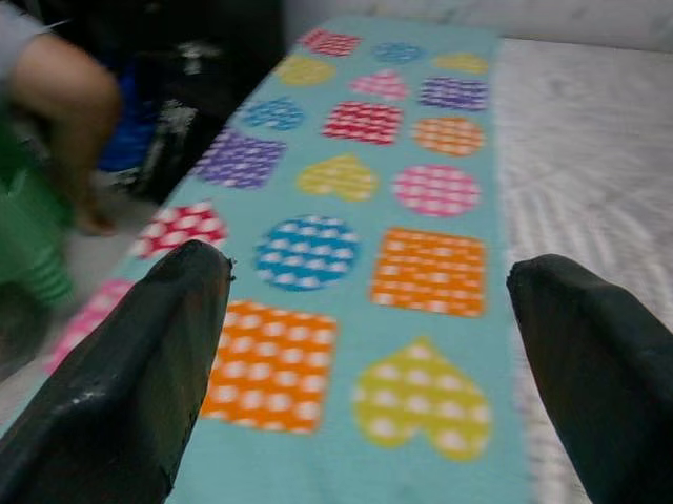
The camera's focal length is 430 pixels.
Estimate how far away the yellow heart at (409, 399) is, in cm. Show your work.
Physical size ≈ 12.1 cm
Endpoints: (374, 364), (469, 459)
Size in pixels = √((469 - 374)² + (459 - 364)²) = 134 px
Depth = focal length · physical size / size in pixels = 430 · 12.1 / 134 = 38.8 cm
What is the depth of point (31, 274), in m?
0.926
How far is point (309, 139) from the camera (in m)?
0.758
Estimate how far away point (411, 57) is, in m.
1.005
